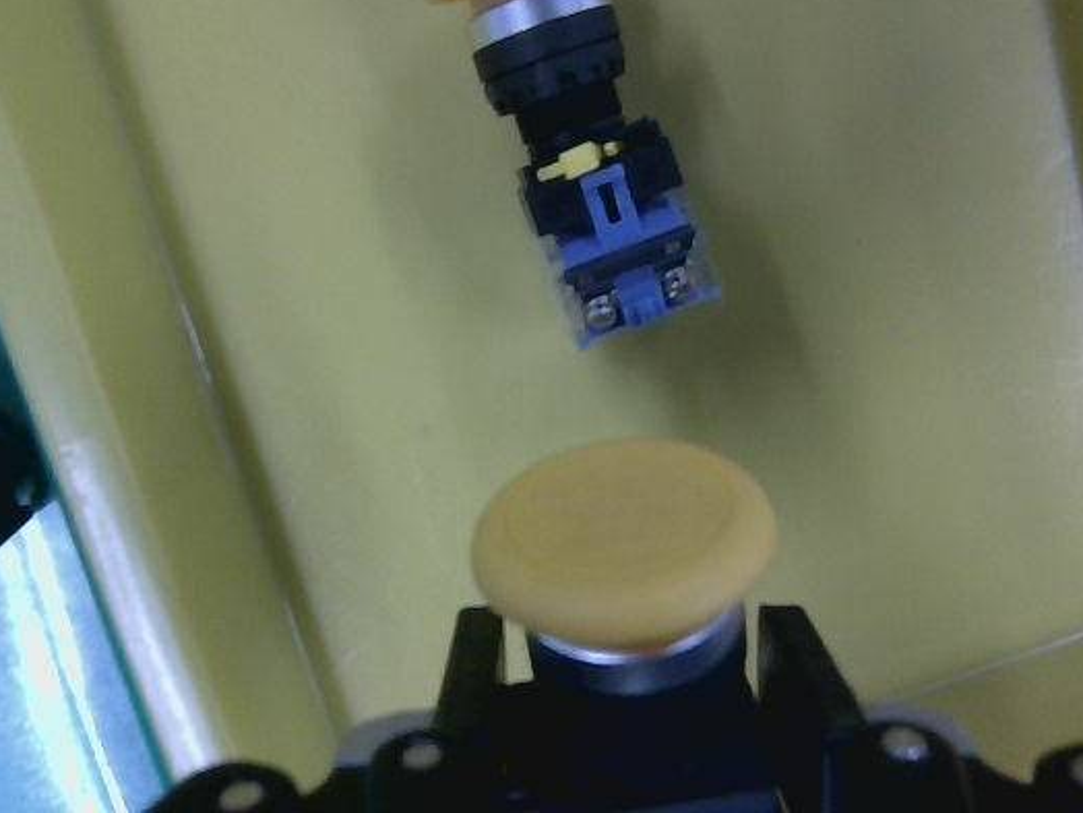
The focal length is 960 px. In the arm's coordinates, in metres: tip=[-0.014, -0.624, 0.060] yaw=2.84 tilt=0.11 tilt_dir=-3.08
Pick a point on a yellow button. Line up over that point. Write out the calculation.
Yellow button: at (619, 545)
Where the gripper would land: (630, 662)
Gap right in the picture ≈ -0.005 m
Gap up in the picture ≈ 0.028 m
Picture right, in the arm's axes = (cos(yaw), sin(yaw)) = (cos(2.84), sin(2.84)) = (-0.955, 0.297)
Picture up, in the arm's axes = (-sin(yaw), cos(yaw)) = (-0.297, -0.955)
Move = gap right * picture right + gap up * picture up = -0.005 * (-0.955, 0.297) + 0.028 * (-0.297, -0.955) = (-0.004, -0.028) m
New position = tip + move = (-0.014, -0.624) + (-0.004, -0.028) = (-0.018, -0.652) m
Length of the move = sqrt((-0.004)^2 + (-0.028)^2) = 0.028 m
Lined up to begin with (within 0.02 m)? 0.028 >= 0.02, so no
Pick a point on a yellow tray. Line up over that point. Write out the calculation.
Yellow tray: at (920, 46)
Where the gripper would land: (630, 662)
Gap right in the picture ≈ 0.078 m
Gap up in the picture ≈ 0.112 m
Picture right, in the arm's axes = (cos(yaw), sin(yaw)) = (cos(2.84), sin(2.84)) = (-0.955, 0.297)
Picture up, in the arm's axes = (-sin(yaw), cos(yaw)) = (-0.297, -0.955)
Move = gap right * picture right + gap up * picture up = 0.078 * (-0.955, 0.297) + 0.112 * (-0.297, -0.955) = (-0.108, -0.084) m
New position = tip + move = (-0.014, -0.624) + (-0.108, -0.084) = (-0.122, -0.708) m
Length of the move = sqrt((-0.108)^2 + (-0.084)^2) = 0.137 m
Lined up to begin with (within 0.02 m)? 0.137 >= 0.02, so no
